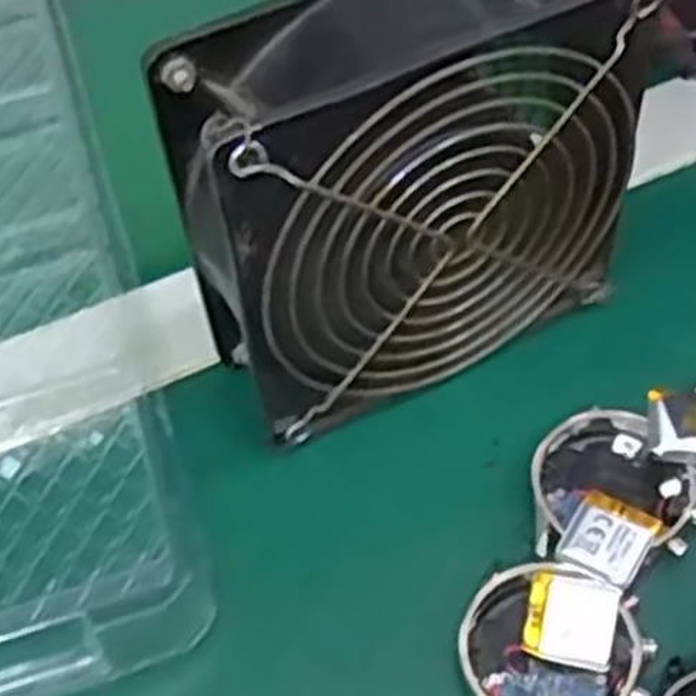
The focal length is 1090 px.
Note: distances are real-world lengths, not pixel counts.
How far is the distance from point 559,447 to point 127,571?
0.416 feet

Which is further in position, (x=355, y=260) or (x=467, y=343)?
(x=467, y=343)

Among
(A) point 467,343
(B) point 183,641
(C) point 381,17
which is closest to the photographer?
(C) point 381,17

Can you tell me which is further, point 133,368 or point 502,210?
point 133,368

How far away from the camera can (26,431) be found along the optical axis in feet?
1.088

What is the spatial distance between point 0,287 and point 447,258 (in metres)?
0.161

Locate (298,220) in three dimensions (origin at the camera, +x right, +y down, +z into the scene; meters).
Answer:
(-0.011, -0.029, 0.253)

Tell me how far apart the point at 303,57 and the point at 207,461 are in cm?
12.3

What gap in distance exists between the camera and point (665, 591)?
28.3 cm

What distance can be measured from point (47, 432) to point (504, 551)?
0.455 ft

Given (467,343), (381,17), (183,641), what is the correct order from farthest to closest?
1. (467,343)
2. (183,641)
3. (381,17)

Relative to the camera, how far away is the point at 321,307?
0.283 m

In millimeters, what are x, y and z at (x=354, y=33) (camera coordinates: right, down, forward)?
(2, -74, 262)

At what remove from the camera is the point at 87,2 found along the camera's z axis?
1.942ft

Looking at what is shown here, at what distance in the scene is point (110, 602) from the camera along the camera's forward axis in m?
0.288

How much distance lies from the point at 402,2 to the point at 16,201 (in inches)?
8.05

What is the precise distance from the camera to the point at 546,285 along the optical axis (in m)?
0.326

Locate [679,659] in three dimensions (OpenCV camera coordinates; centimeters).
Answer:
(8.6, 8.0, 27.3)

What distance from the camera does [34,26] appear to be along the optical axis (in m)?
0.445

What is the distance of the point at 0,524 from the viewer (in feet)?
1.016

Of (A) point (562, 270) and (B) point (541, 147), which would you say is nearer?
(B) point (541, 147)

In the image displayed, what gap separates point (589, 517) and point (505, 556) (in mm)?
28

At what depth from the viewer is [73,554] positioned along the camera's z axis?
30.0 cm
